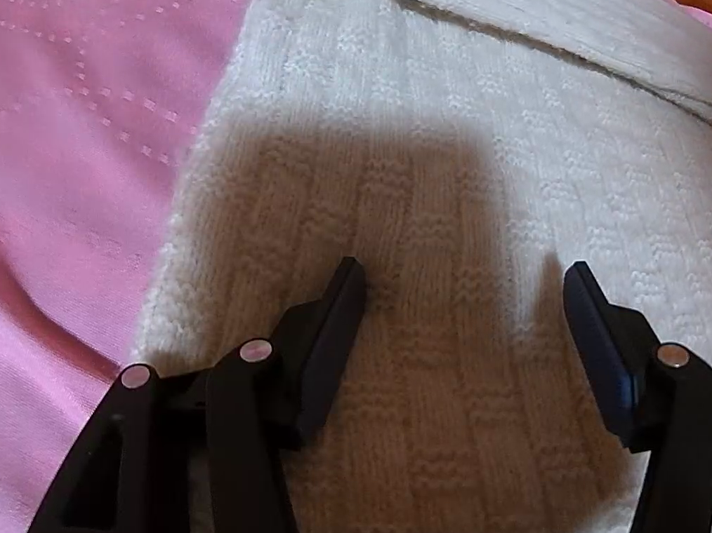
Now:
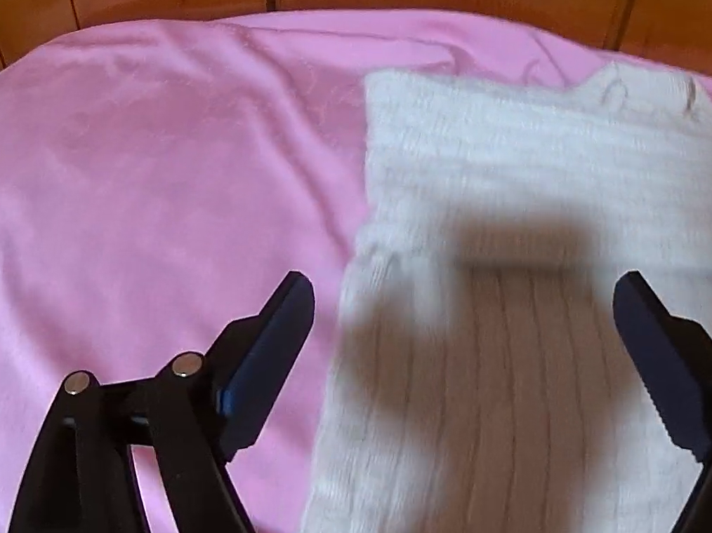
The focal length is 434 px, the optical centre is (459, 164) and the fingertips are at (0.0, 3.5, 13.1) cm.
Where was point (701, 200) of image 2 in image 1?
[646, 24]
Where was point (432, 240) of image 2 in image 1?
out of view
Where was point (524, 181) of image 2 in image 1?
out of view
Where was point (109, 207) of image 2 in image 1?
out of view
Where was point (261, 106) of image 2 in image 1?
out of view
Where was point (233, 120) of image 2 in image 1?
out of view
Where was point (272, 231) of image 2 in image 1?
out of view
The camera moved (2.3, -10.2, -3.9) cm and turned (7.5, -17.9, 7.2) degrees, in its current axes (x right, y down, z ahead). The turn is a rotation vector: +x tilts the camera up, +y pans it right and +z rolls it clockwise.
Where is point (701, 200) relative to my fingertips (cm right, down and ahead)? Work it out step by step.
Same point in image 1: (646, 24)
Lens distortion: too large to triangulate
Estimated depth ≈ 24.6 cm
Right of the camera ≈ 15.5 cm
Down from the camera ≈ 2.3 cm
From the fingertips = (right, down, depth) - fingertips = (15.5, 2.3, 24.6) - (0.0, 3.5, 13.1) = (15.5, -1.2, 11.5) cm
Between the fingers? no
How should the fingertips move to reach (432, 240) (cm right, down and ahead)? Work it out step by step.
Same point in image 1: out of view, so can't triangulate
Estimated depth ≈ 22.8 cm
Right of the camera = (x - centre x) · depth / focal length = (432 - 459) · 22.8 / 434 = -1.4 cm
Down from the camera = (y - centre y) · depth / focal length = (240 - 164) · 22.8 / 434 = 4.0 cm
From the fingertips = (right, down, depth) - fingertips = (-1.4, 4.0, 22.8) - (0.0, 3.5, 13.1) = (-1.4, 0.5, 9.7) cm
Between the fingers? no
